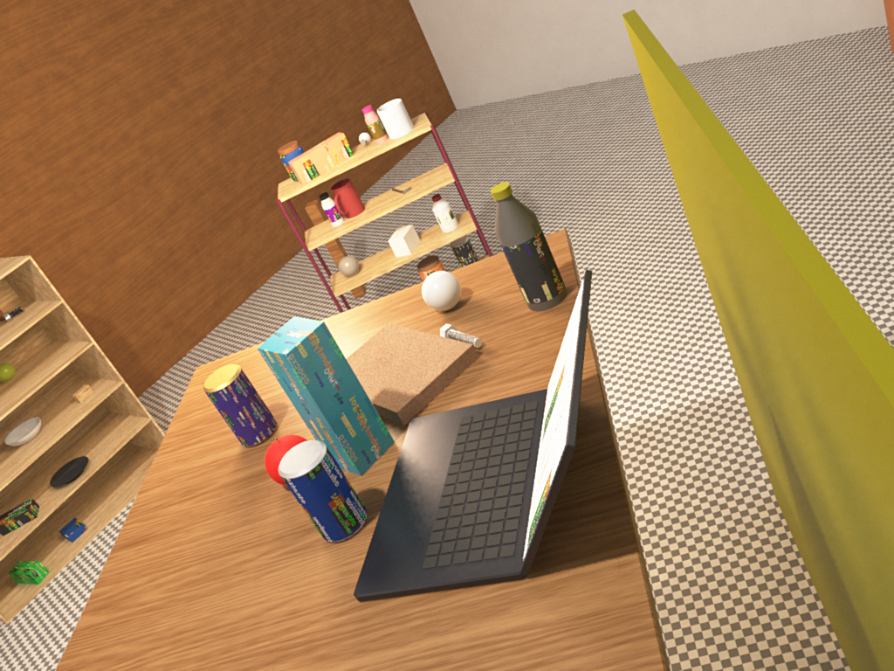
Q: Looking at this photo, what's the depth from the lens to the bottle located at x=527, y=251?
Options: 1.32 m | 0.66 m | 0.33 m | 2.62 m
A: 1.32 m
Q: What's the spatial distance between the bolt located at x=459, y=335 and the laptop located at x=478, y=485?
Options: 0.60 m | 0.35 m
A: 0.35 m
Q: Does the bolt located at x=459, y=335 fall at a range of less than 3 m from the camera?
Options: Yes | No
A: Yes
